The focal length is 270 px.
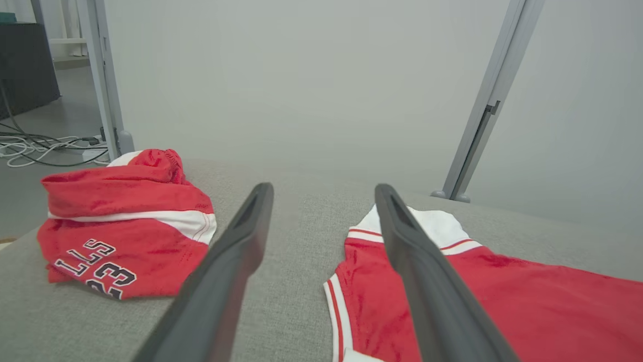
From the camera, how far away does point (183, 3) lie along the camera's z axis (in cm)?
63.5

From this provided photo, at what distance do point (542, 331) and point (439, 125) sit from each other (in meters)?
0.520

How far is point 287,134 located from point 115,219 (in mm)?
525

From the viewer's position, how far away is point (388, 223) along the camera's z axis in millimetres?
86

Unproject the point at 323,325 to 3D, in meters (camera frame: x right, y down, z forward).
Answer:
(0.002, 0.119, 0.222)

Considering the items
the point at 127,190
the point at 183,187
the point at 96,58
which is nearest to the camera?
the point at 127,190

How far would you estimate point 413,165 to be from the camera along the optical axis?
71.9cm

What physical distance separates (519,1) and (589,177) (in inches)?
18.98

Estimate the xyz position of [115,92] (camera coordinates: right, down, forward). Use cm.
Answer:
(-60.3, -26.0, 78.7)

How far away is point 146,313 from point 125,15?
785mm

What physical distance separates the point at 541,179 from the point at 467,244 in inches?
21.93

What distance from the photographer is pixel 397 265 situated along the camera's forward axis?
8.0cm

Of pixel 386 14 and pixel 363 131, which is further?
pixel 363 131

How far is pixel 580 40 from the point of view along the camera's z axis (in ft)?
1.716

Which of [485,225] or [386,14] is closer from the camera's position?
[485,225]

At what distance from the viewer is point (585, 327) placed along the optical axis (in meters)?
0.235

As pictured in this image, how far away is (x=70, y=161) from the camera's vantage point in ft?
3.534

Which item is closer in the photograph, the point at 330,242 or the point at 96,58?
the point at 330,242

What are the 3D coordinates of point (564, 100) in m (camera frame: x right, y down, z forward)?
(0.569, -0.188, 0.583)

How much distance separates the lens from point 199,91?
28.85 inches

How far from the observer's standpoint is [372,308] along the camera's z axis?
23.4cm

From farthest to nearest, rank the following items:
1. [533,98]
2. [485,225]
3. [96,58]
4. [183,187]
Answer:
[96,58]
[533,98]
[485,225]
[183,187]

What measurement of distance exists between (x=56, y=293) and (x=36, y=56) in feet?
6.315
